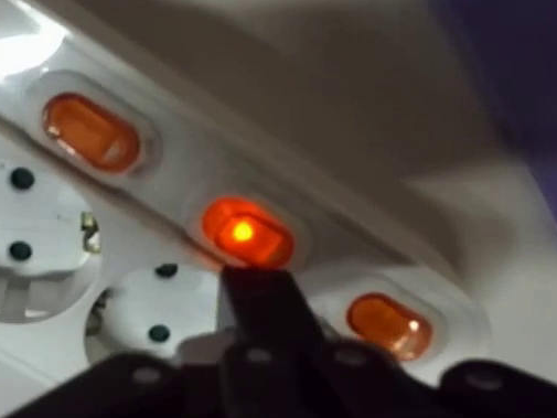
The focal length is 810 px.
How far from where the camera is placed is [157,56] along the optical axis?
200 mm

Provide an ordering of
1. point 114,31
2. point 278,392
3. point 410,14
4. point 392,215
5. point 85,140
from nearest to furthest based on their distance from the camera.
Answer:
point 278,392 < point 85,140 < point 114,31 < point 410,14 < point 392,215

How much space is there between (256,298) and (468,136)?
0.318 ft

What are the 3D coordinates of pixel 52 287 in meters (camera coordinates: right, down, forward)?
(-0.055, 0.019, 0.192)

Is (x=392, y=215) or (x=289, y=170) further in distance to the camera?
(x=392, y=215)

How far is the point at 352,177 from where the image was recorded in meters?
0.226

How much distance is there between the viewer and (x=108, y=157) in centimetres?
17.0

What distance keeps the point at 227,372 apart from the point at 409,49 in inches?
4.65

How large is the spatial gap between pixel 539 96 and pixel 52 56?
0.421ft

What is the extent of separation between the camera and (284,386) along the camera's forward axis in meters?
0.120

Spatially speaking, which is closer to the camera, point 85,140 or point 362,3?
point 85,140

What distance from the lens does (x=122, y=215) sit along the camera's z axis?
17.4 centimetres

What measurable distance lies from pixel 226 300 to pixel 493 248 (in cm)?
10.9

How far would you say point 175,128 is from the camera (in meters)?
0.174

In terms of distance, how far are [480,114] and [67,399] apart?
0.492 ft

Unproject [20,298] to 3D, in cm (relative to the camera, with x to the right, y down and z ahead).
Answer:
(-6.2, 2.1, 18.7)

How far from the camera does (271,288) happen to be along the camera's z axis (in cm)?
15.9

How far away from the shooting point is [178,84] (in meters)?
0.188

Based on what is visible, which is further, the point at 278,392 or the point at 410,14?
the point at 410,14

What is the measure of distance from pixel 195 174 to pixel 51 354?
0.055 m

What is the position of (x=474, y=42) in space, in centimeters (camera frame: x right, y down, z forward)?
(4.7, -4.1, 21.7)

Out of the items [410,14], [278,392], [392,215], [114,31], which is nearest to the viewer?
[278,392]

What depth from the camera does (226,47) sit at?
8.05 inches
